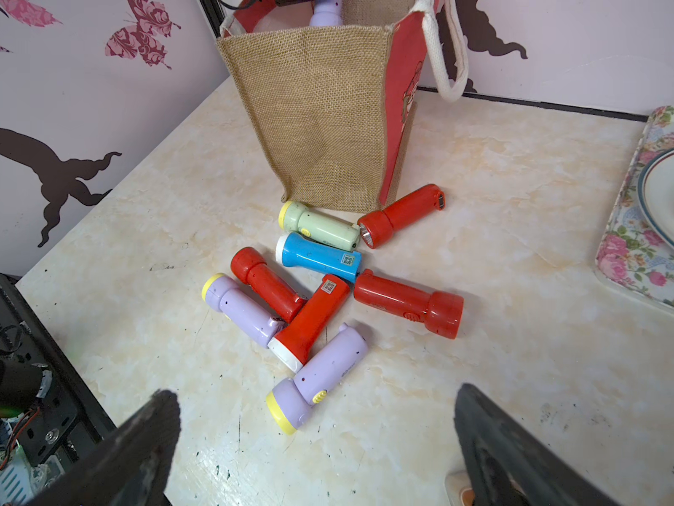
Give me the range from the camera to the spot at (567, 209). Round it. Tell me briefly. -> Somewhere near 39cm.
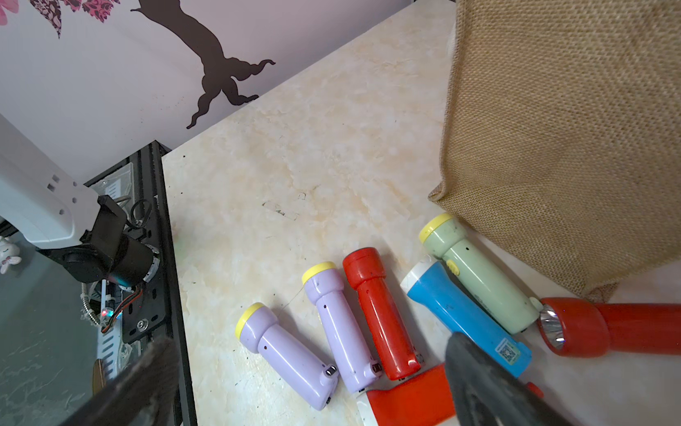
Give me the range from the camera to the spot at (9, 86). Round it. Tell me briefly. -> Somewhere near 40cm.
